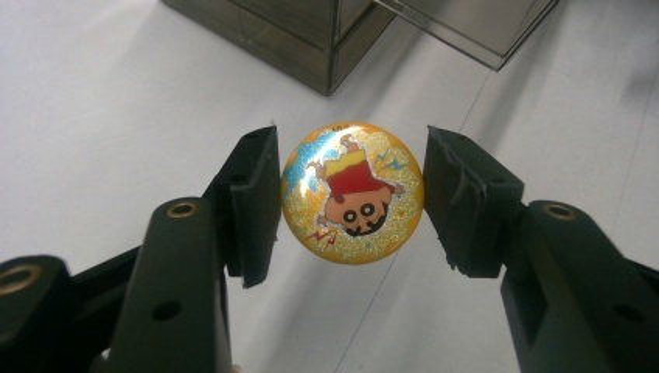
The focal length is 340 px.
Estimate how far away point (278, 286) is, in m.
0.16
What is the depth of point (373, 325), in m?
0.15
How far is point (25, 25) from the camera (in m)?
0.21
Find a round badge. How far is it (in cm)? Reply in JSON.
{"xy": [350, 179], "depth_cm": 9.3}
